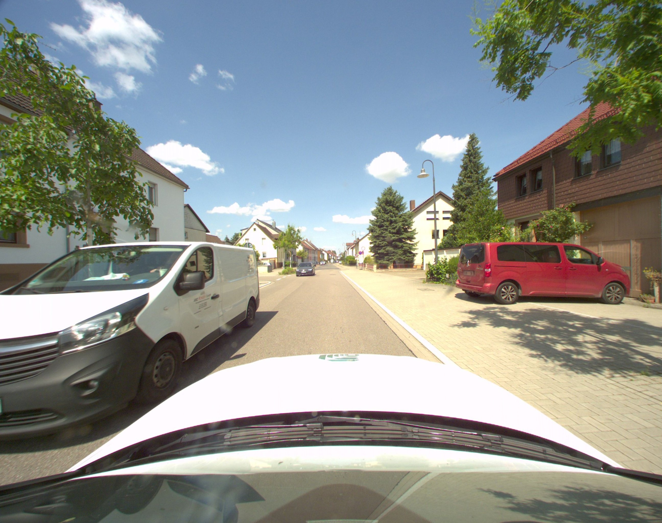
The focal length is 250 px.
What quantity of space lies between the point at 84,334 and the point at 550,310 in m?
9.08

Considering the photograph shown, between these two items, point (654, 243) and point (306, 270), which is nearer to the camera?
point (654, 243)

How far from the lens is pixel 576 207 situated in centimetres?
1021

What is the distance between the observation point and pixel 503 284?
7.37 m

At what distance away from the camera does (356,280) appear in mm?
19621

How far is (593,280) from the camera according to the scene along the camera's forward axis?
7.49 meters

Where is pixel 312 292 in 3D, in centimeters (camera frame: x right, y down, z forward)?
(-113, 160, 1240)

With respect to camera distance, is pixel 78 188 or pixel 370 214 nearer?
pixel 78 188

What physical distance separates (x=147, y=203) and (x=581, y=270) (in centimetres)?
1255

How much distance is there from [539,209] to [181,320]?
49.3ft

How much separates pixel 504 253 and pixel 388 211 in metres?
24.4

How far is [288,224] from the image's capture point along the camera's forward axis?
3521 cm

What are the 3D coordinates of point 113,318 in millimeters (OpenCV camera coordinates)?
(-2424, 630, 2704)

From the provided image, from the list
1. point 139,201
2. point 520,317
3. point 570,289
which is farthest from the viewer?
point 570,289

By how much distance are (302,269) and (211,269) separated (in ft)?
73.0

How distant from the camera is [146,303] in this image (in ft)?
9.45

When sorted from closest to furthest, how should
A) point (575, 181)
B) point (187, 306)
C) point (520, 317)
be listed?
1. point (187, 306)
2. point (520, 317)
3. point (575, 181)

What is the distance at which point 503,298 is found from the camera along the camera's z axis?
7.37 metres

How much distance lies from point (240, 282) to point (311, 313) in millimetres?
2633

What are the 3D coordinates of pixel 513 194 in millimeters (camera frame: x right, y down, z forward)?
(9763, -3515, 13558)

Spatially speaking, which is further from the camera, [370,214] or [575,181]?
[370,214]

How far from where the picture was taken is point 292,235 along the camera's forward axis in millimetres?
35006

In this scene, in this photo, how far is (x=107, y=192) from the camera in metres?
5.74
